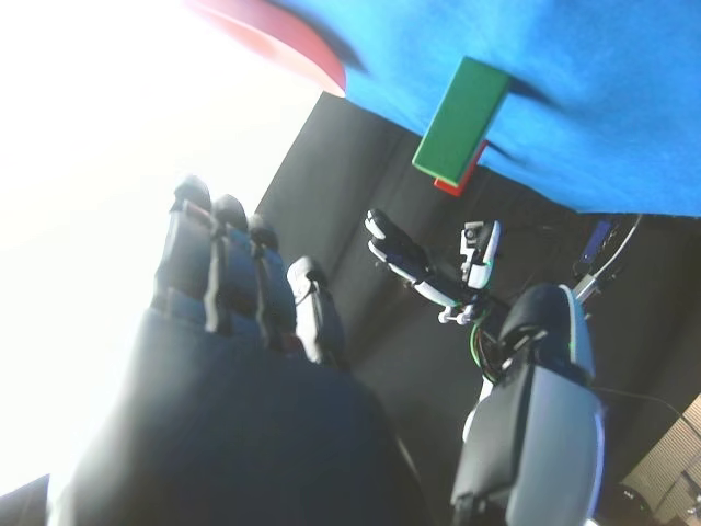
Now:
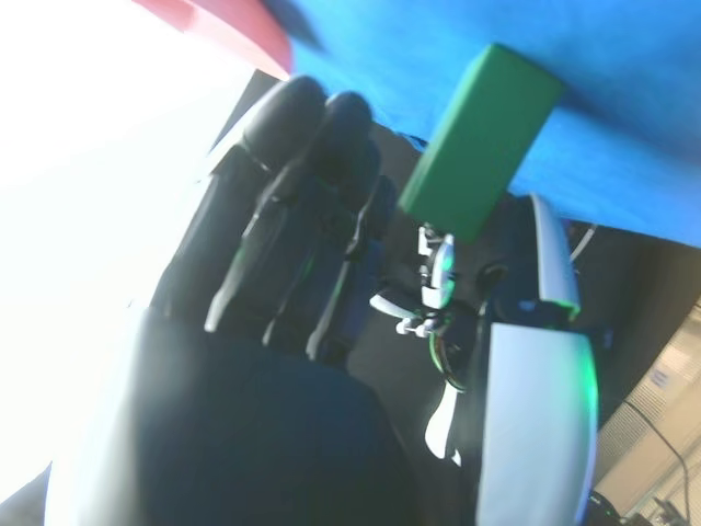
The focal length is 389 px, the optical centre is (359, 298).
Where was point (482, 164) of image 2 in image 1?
[460, 135]
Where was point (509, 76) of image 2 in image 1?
[475, 77]
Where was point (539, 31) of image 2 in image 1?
[480, 48]
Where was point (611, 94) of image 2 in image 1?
[536, 84]
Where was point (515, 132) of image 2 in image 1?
[481, 113]
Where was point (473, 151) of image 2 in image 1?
[454, 127]
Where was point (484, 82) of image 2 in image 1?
[459, 82]
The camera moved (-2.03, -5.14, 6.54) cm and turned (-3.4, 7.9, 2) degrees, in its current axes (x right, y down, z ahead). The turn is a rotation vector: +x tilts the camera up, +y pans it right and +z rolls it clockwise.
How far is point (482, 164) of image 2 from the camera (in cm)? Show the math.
In image 1: (460, 135)
Lens distortion: small
Without the rotation = (460, 135) rotated by (3.4, -7.9, -2) degrees = (400, 109)
Shift in x = 400 - 482 = -82 px
Pixels from centre = 400 - 359 = 41 px
Depth = (focal length * move right - pixels from centre * move ahead) / shift = (389 * (-2.03) - 41 * 6.54) / (-82) = (-789.67 - 268.14) / (-82) = -1057.81 / (-82) = 12.9 cm
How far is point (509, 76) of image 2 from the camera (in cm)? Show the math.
In image 1: (475, 77)
Lens distortion: too large to triangulate
Depth ~ 12.0 cm
